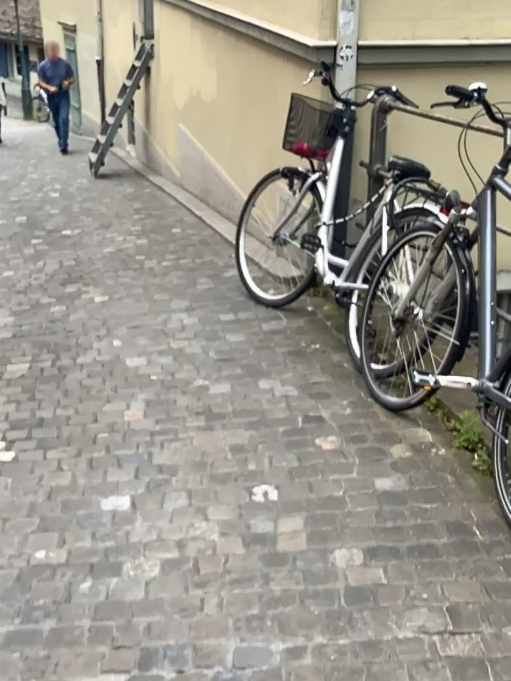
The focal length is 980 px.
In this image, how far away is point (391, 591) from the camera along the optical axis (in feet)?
8.23

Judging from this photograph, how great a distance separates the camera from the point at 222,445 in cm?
342

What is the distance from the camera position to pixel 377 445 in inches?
134

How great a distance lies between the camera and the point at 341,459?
329cm

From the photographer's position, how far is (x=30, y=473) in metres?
3.26

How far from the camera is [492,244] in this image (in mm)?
3150

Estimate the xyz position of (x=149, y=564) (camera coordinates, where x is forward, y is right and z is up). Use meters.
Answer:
(2.67, -0.29, -0.62)

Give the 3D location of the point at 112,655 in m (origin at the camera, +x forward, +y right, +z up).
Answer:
(2.28, -0.34, -0.75)

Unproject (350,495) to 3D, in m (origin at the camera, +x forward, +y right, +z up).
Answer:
(3.03, 0.30, -0.48)

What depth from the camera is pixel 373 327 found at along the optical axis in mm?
4384

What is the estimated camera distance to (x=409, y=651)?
7.42 ft

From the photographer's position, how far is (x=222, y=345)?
4486mm
